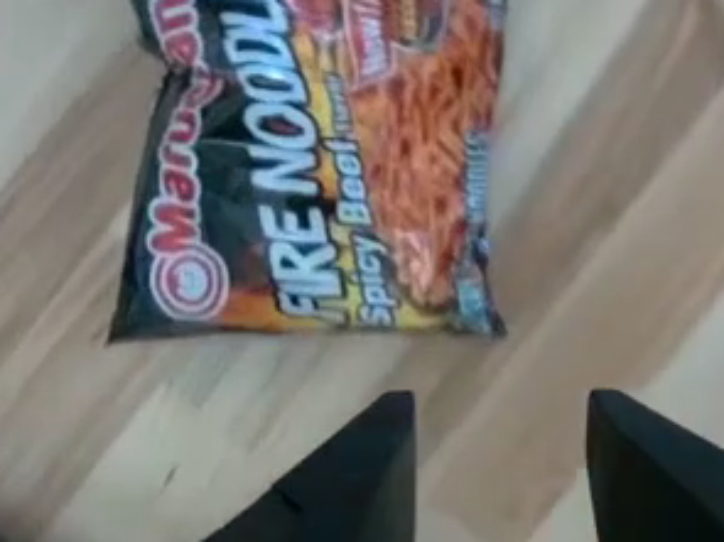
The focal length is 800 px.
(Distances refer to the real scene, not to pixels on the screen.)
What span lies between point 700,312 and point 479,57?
117 millimetres

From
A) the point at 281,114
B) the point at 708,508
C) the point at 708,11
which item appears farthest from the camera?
the point at 708,11

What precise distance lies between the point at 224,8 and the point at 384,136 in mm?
53

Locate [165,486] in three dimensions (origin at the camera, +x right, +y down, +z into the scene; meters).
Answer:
(-0.066, 0.073, 0.272)

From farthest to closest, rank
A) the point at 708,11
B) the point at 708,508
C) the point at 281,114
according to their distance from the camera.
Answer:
1. the point at 708,11
2. the point at 281,114
3. the point at 708,508

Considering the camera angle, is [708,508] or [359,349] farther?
[359,349]

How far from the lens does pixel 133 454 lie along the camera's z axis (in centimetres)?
27.2

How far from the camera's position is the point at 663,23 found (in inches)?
10.18

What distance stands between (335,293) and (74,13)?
0.131m

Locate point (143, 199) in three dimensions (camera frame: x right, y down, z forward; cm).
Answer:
(-6.0, -2.0, 22.7)

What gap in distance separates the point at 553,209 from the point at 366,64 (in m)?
0.087

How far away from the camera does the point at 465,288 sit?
0.232 meters

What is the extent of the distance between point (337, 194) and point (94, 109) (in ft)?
0.331

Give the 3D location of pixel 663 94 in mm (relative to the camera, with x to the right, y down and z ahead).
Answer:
(101, -59, 259)

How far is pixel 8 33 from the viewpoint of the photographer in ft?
0.878

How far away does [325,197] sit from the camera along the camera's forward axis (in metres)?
0.216

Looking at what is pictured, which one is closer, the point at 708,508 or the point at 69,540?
the point at 708,508

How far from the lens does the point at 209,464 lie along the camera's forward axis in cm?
27.1

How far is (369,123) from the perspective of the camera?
0.214 metres

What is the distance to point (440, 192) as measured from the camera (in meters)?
0.222

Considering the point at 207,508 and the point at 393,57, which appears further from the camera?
the point at 207,508

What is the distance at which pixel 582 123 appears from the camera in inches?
10.28

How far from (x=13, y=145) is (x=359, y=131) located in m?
0.125
